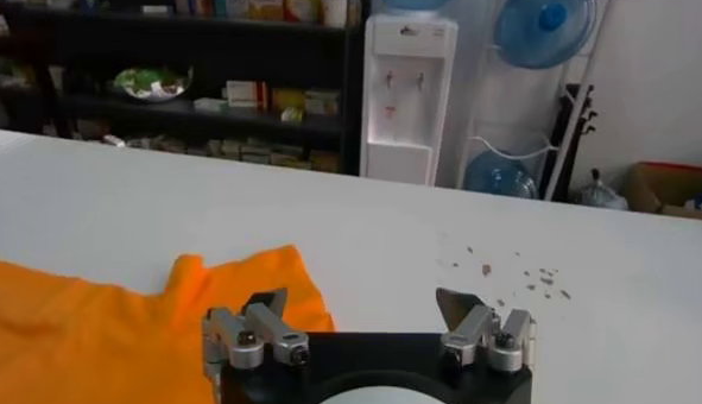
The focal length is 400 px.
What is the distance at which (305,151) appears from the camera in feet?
6.073

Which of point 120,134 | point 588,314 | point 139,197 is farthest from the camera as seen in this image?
point 120,134

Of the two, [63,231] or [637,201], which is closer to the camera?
[63,231]

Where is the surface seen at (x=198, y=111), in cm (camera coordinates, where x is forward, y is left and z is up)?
(170.4, 66.3, 39.6)

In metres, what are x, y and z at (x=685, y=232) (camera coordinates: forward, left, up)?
(0.447, -0.378, -0.034)

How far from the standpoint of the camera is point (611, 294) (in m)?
0.362

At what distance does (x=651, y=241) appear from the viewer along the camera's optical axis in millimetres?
431

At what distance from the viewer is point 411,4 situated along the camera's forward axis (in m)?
1.299

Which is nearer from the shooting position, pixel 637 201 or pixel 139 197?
pixel 139 197

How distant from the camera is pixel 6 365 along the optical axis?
27.5 centimetres

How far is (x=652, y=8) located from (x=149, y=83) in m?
1.966

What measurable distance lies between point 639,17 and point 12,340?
1877mm

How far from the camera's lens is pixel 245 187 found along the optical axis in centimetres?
50.5

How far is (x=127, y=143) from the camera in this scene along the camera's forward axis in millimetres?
1990

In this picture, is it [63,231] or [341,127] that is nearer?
[63,231]

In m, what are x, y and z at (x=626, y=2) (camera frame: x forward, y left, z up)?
(1.409, -0.977, 0.705)

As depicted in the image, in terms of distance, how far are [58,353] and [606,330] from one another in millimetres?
433

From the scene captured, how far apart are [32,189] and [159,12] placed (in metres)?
1.459

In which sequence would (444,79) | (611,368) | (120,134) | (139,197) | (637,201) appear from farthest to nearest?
(120,134) > (637,201) > (444,79) > (139,197) > (611,368)

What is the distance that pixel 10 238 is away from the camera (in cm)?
40.5

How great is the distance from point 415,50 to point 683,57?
1.025m

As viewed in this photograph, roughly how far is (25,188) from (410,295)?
49.9 centimetres

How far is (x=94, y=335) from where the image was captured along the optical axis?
0.305 m
